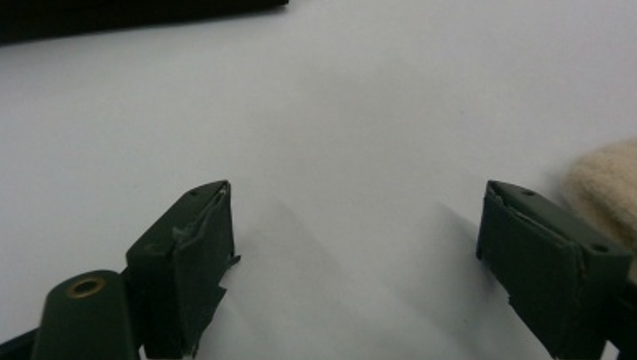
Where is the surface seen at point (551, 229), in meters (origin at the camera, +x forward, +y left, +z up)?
(0.067, -0.045, -0.010)

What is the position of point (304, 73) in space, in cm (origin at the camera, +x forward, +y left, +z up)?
(14.3, 0.5, 4.2)

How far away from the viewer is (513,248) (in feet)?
0.25

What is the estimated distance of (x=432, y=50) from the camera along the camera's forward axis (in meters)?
0.15

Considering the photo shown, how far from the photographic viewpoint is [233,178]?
0.395 feet

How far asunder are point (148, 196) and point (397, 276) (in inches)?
3.24

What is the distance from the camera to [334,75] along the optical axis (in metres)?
0.14

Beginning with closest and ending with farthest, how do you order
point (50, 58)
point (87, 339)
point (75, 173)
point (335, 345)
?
point (87, 339)
point (335, 345)
point (75, 173)
point (50, 58)

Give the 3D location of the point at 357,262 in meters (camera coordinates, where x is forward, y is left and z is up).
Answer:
(0.106, -0.012, -0.025)

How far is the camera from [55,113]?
5.32 inches

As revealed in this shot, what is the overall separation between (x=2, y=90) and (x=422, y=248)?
167 millimetres

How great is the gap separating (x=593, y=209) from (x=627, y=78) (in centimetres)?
7.4

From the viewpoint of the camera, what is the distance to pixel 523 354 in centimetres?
9.4

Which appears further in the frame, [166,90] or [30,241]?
[166,90]

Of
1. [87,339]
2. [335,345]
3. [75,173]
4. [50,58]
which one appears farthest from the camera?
[50,58]

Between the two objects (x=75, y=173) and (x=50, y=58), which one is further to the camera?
(x=50, y=58)

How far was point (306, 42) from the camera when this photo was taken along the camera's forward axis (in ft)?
0.50

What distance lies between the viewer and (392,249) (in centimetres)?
10.8

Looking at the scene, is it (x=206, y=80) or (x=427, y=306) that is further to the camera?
(x=206, y=80)

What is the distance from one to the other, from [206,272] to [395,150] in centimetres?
7.6

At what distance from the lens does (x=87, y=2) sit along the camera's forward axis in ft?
0.52

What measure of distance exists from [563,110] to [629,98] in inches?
1.11

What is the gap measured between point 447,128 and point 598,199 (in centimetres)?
5.0
